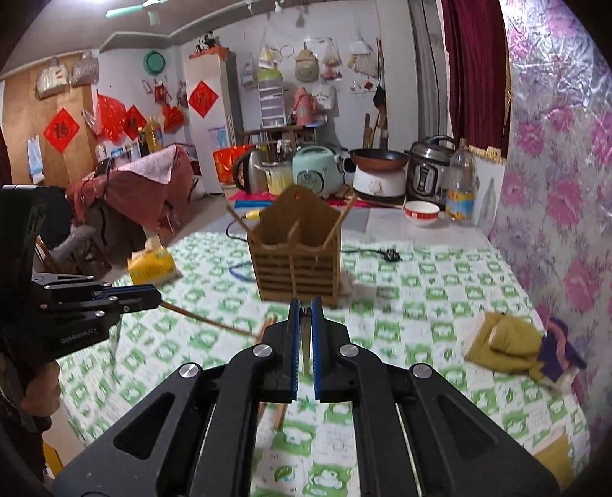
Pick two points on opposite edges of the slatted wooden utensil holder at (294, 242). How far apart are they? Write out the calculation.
True size ≈ 20.5 cm
Opposite edges: (275, 300), (294, 185)
Size in pixels = √((294 − 275)² + (300 − 185)²) = 117 px
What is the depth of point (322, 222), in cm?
39.3
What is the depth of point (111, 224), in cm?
169.8
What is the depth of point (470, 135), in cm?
73.6
